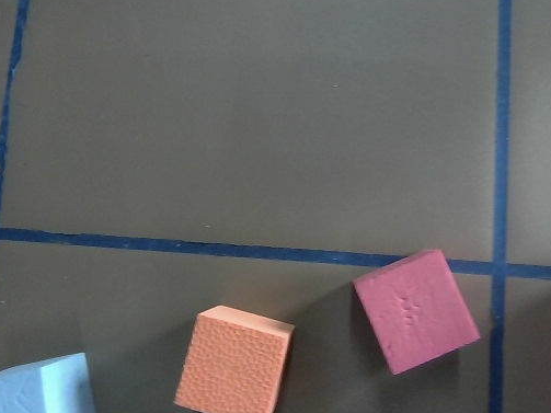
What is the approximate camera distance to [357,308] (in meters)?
0.378

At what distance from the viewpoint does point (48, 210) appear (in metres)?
0.417

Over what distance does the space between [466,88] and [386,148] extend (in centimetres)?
7.8

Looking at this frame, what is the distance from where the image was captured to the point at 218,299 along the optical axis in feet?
1.287

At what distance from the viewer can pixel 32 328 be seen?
16.12 inches

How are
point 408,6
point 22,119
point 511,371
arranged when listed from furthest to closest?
point 22,119 → point 408,6 → point 511,371

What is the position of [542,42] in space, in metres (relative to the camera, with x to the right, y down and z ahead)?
(0.207, -0.128, 0.380)

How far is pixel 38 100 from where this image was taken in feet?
1.405

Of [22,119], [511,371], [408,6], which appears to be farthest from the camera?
[22,119]

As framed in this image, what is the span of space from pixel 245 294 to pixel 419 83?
0.211 meters

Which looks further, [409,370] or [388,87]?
[388,87]

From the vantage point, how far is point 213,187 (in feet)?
1.320

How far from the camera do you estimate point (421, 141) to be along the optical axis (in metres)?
0.385

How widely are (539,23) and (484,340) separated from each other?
24.7 cm

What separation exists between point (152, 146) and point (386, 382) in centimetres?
25.6

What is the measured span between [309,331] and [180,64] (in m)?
0.236

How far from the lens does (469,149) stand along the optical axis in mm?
379

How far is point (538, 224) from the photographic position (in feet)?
1.205

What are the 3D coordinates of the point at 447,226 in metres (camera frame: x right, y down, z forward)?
(0.130, 0.015, 0.376)

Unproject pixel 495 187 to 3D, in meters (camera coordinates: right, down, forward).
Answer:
(0.166, -0.014, 0.374)

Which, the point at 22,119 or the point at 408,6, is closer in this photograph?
the point at 408,6

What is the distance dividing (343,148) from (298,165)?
0.038 metres

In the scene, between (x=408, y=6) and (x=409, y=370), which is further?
(x=408, y=6)
